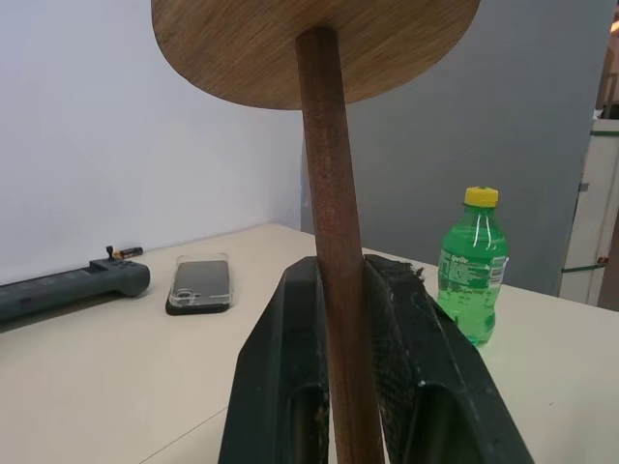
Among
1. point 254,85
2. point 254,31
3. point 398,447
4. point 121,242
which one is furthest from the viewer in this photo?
point 121,242

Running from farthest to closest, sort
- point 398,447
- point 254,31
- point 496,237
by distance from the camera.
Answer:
point 496,237 → point 254,31 → point 398,447

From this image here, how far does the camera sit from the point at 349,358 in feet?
0.30

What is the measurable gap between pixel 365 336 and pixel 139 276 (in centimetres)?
48.1

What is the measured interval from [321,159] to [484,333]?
1.155 ft

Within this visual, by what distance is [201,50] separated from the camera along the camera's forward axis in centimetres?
11.4

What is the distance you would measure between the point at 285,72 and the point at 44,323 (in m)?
0.46

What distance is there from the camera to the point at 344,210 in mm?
96

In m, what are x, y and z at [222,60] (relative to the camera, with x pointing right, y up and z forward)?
(-0.027, 0.054, 0.118)

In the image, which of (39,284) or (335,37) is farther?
(39,284)

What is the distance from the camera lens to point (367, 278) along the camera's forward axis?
3.65 inches

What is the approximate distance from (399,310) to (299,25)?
0.266 feet

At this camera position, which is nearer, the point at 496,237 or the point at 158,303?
the point at 496,237

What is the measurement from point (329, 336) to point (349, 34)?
85 mm

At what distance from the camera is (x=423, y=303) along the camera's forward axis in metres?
0.07

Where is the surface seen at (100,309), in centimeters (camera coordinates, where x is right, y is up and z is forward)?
(-25.8, -9.5, 47.1)

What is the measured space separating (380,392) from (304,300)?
0.03m

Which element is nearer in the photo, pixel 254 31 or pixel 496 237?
pixel 254 31

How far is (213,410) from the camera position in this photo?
29.7cm

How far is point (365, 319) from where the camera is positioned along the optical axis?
0.304ft

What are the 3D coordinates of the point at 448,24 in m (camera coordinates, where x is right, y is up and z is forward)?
(0.040, 0.061, 0.110)

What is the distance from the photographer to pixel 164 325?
0.43 metres

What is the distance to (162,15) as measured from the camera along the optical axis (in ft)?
0.33
